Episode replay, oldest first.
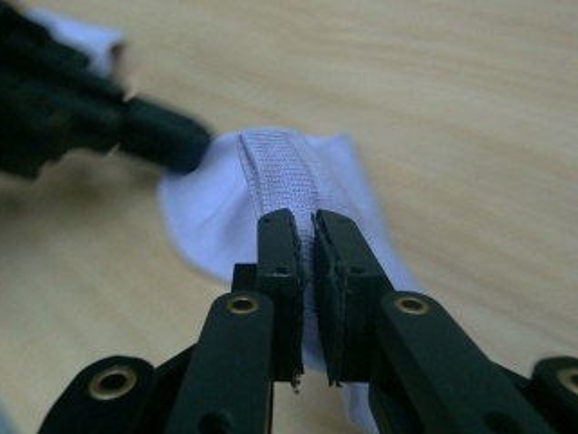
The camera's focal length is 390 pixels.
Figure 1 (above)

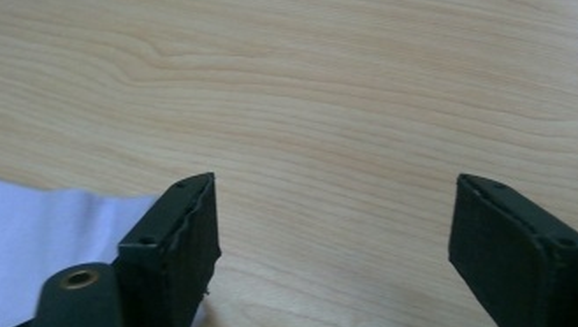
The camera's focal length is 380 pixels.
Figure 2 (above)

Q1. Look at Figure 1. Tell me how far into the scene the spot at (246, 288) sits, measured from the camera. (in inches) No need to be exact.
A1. Roughly 3 inches

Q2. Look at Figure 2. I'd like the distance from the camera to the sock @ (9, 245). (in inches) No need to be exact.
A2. Roughly 6 inches

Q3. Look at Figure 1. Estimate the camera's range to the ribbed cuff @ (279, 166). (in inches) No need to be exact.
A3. Roughly 5 inches

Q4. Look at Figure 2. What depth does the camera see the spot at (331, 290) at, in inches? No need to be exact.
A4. Roughly 5 inches

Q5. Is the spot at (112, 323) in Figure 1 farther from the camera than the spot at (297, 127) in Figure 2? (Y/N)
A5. N

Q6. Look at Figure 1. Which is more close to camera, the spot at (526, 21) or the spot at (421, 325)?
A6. The spot at (421, 325)

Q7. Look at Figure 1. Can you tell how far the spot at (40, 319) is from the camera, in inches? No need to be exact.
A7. Roughly 6 inches

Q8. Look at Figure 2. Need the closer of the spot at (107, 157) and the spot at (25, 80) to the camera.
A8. The spot at (107, 157)

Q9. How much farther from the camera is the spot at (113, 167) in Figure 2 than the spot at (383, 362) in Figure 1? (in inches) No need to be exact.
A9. 4 inches

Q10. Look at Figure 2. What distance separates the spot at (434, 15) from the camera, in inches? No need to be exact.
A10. Roughly 9 inches

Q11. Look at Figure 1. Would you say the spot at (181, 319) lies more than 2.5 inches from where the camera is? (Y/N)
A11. Y

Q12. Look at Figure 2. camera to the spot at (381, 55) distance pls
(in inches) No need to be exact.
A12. Roughly 8 inches

